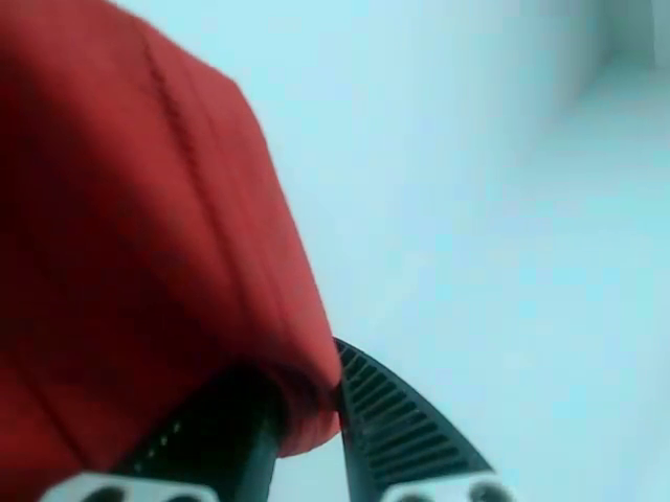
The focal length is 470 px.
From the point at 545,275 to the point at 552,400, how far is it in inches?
6.43

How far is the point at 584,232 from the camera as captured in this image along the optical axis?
25.44 inches

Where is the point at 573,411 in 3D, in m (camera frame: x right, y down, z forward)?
(0.256, 0.179, 0.531)

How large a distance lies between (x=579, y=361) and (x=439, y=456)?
1.790 ft

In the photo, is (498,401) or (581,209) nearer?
(498,401)

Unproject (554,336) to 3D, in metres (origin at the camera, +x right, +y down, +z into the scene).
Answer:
(0.257, 0.104, 0.581)

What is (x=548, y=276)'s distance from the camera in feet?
2.045

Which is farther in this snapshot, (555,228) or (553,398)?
(555,228)

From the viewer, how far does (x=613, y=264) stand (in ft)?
2.009

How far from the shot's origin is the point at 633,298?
584 mm

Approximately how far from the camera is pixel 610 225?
2.111 ft

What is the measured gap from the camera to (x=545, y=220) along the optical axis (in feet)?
2.195

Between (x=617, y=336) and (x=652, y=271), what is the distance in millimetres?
105

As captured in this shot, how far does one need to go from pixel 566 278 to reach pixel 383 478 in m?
0.605

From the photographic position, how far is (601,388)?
0.537m

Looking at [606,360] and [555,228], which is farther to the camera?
[555,228]

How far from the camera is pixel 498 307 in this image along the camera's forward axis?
0.616m
